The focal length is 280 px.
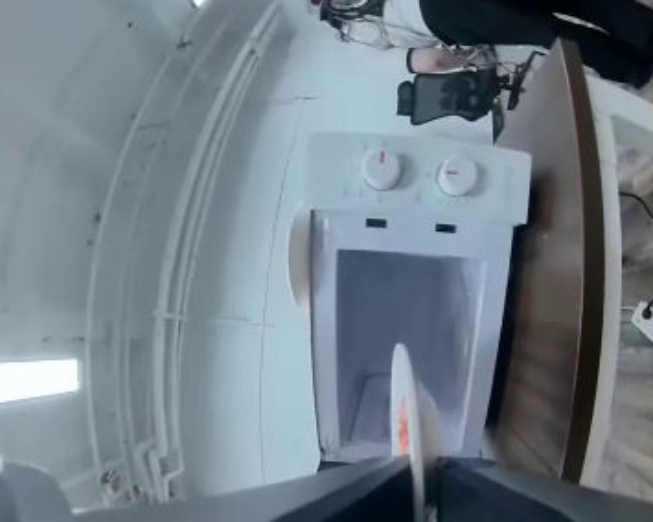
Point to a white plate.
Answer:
(407, 423)

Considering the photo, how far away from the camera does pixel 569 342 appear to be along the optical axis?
0.160 m

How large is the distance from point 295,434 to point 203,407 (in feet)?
3.042

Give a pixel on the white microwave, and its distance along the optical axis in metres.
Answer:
(407, 295), 0.547 metres

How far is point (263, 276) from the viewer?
258.7 cm

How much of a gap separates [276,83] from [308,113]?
0.661m

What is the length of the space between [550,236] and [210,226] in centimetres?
297.7

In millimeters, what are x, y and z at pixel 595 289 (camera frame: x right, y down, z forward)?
(205, 14, 150)

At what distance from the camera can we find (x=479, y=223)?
0.926 ft

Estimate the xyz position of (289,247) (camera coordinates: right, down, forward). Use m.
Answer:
(-0.039, -0.015, 0.307)

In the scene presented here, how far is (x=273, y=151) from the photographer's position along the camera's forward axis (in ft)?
9.517

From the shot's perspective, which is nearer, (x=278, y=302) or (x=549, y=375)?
(x=549, y=375)

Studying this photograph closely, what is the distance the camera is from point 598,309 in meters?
0.146

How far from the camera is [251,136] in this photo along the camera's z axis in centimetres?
301.6

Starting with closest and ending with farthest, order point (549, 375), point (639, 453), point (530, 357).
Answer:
point (549, 375)
point (530, 357)
point (639, 453)

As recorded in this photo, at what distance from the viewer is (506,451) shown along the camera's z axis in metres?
0.229

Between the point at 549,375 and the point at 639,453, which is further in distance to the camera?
the point at 639,453

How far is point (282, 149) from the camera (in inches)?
113.41

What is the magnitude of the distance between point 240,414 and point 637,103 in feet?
9.478
